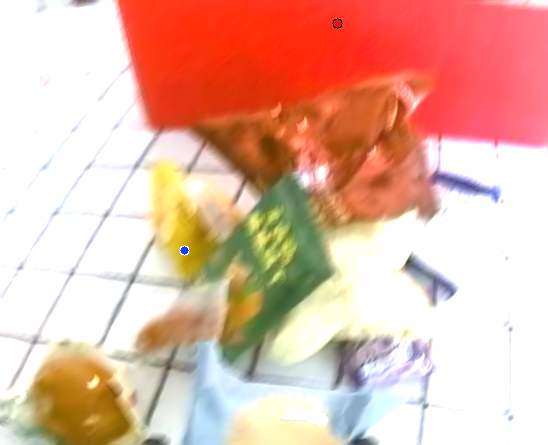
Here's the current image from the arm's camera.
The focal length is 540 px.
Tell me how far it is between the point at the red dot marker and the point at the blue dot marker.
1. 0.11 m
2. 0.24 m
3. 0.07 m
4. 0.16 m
4

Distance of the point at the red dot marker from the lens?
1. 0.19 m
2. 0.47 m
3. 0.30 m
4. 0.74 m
3

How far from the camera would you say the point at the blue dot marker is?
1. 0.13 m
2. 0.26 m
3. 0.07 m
2

